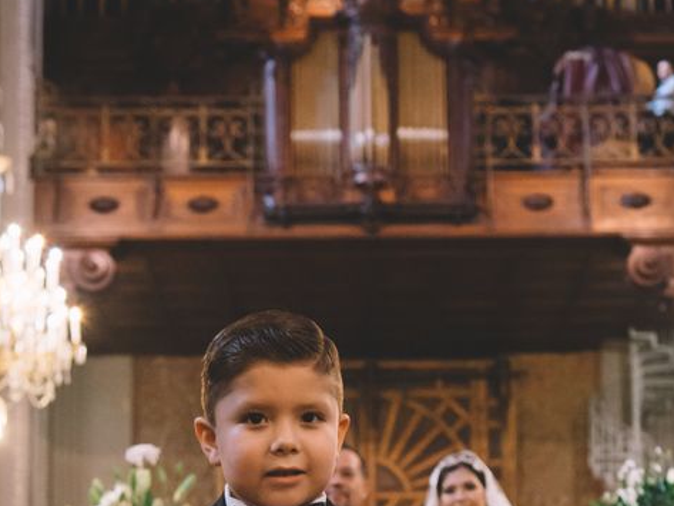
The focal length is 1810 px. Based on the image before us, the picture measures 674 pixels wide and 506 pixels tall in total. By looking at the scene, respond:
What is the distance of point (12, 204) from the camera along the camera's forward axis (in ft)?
44.4

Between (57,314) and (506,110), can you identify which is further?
(506,110)

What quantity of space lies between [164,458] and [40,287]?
5.99 meters

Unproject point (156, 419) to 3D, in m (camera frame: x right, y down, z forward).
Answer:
(-1.73, 1.60, 17.35)

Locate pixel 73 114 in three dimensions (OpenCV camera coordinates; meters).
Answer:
(-2.04, -1.07, 14.03)

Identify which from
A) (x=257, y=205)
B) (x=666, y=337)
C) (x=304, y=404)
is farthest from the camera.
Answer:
(x=666, y=337)

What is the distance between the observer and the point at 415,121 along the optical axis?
14021 millimetres

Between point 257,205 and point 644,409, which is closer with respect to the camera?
point 257,205

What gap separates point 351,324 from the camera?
16216mm

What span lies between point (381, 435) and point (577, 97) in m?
4.39

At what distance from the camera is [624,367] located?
669 inches

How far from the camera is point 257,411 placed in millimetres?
2307

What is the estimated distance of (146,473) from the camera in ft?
27.0

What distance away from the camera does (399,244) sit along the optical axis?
13823 millimetres

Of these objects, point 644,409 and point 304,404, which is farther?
point 644,409

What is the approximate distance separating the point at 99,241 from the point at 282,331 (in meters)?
11.4

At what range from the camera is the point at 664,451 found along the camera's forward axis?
16.9 metres

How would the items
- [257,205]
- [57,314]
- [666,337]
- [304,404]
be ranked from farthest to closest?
1. [666,337]
2. [257,205]
3. [57,314]
4. [304,404]

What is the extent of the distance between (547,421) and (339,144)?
4556 millimetres

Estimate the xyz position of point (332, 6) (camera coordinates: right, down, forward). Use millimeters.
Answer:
(-34, -1944, 14284)

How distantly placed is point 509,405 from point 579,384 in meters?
0.73

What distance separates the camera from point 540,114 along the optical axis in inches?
552

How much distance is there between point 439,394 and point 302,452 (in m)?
15.0
